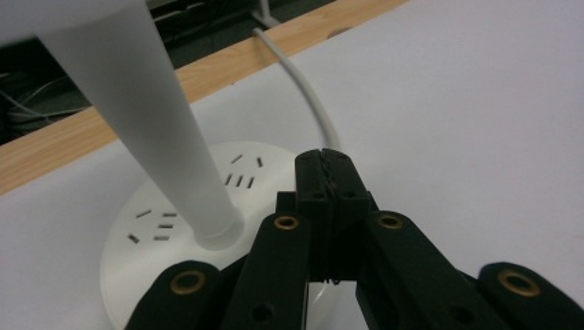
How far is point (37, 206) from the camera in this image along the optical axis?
203mm

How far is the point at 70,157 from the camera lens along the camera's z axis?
0.26m

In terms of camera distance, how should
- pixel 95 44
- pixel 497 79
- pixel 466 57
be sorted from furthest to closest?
pixel 466 57 → pixel 497 79 → pixel 95 44

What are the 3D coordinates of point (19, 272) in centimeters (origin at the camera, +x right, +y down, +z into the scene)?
(-15.9, 6.3, 17.3)

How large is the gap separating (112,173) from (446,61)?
28.6 cm

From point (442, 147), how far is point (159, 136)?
180 millimetres

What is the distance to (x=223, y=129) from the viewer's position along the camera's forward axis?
232 mm

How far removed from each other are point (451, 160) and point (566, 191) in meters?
0.06

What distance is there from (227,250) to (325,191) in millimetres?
77

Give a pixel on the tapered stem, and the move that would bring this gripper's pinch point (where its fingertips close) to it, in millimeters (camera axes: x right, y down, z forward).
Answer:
[149,117], offset (-49, -21, -31)

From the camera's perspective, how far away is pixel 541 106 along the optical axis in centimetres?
21.4

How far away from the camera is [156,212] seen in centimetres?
15.2

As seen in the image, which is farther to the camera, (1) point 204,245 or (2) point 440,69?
(2) point 440,69

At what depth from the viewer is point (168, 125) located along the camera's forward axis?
0.09m

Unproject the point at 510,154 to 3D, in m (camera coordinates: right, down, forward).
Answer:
(0.141, -0.007, 0.191)

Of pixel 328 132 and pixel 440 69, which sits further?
pixel 440 69

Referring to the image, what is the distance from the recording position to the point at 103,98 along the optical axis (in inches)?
2.91

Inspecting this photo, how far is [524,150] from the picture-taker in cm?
19.2
